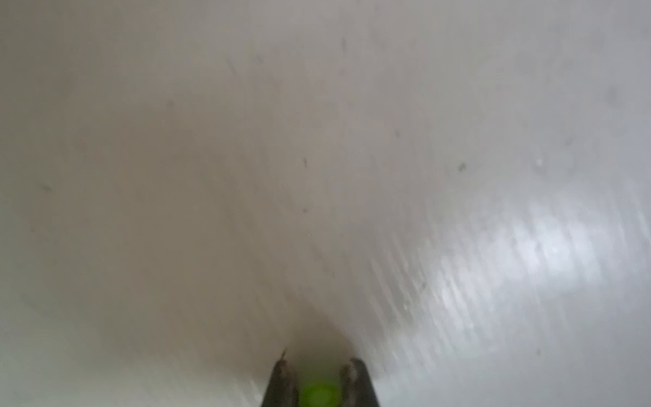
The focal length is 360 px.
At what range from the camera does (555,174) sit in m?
0.078

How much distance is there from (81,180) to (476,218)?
0.092 metres

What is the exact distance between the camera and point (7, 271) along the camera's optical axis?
0.305 feet

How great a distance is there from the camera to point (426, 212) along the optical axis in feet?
0.273

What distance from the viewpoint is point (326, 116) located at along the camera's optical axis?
0.077 m

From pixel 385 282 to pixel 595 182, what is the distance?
0.165 feet

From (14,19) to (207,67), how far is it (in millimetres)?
42

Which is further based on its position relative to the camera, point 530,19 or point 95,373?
point 95,373

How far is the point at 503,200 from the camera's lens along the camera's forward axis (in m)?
0.081

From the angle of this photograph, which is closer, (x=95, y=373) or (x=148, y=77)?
(x=148, y=77)

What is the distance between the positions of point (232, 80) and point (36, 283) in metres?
0.072

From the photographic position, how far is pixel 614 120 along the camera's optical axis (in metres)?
0.074

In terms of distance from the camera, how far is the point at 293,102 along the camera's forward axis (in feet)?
0.251

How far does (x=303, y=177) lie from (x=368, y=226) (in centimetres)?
1.8

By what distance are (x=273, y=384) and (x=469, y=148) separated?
0.219 ft

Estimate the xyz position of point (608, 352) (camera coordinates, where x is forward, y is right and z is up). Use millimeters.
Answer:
(92, 69, -34)

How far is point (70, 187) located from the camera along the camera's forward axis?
85mm

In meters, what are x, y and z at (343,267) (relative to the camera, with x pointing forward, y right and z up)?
(0.089, 0.004, -0.014)

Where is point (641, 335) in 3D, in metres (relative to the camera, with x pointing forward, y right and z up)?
(0.090, 0.075, -0.029)

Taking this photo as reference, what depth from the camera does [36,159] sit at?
8.3 centimetres
